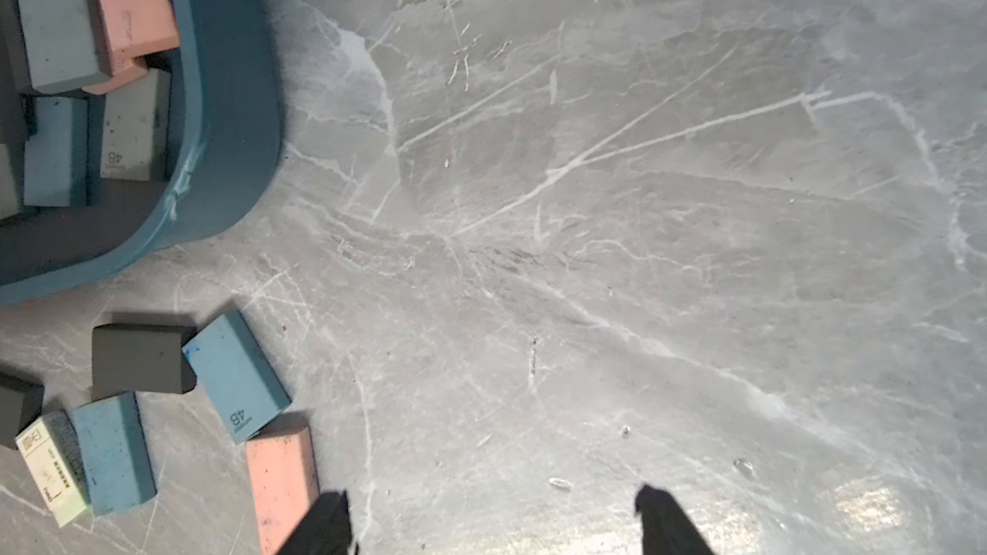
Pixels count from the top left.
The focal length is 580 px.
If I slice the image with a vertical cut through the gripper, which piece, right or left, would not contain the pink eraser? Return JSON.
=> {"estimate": "right"}
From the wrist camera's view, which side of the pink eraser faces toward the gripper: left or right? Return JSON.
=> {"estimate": "right"}
